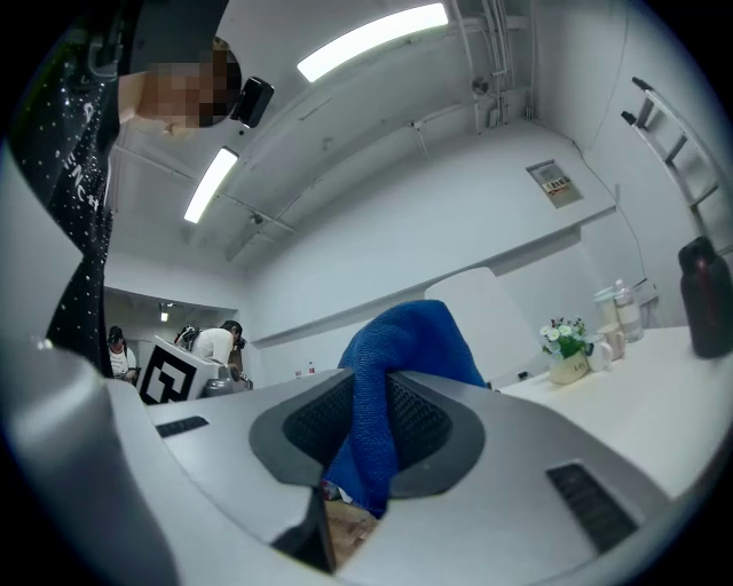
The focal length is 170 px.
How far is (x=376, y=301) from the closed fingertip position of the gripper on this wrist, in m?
1.777

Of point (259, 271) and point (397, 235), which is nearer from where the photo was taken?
point (397, 235)

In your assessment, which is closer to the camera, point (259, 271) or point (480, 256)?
point (480, 256)

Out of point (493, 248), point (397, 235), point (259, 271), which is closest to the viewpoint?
point (493, 248)

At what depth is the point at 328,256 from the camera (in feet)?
7.544

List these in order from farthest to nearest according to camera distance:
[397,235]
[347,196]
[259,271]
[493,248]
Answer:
[259,271] → [347,196] → [397,235] → [493,248]

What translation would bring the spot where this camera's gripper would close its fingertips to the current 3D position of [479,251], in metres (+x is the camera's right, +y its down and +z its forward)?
(1.024, -0.386, 1.309)

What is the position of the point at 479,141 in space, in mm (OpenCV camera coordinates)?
(1359, -1793, 1524)

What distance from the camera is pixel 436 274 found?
1.574m

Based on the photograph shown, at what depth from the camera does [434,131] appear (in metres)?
1.635

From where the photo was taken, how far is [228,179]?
1686 millimetres

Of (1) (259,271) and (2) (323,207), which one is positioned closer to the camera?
(2) (323,207)

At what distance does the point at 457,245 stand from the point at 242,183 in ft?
9.496

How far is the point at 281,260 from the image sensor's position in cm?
285.3

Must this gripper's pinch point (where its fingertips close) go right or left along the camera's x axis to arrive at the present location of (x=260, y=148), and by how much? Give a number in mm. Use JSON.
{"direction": "left", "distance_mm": 1242}

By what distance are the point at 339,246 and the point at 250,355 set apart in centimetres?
278.7

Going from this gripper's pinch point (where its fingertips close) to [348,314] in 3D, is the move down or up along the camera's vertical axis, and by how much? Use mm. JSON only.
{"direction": "down", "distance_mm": 272}

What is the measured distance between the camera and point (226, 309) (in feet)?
9.515

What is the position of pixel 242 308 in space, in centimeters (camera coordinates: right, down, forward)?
(-262.2, 43.6, 313.8)

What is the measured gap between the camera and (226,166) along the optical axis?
1260 mm

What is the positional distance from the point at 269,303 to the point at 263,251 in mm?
1187

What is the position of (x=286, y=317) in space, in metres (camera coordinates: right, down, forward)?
(-1.255, 0.465, 2.514)

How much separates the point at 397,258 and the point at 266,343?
2814mm

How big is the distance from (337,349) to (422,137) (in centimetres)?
274.6

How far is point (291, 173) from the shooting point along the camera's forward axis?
2058 millimetres

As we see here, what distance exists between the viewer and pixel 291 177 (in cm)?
212.2

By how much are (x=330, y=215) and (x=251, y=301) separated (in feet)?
7.861
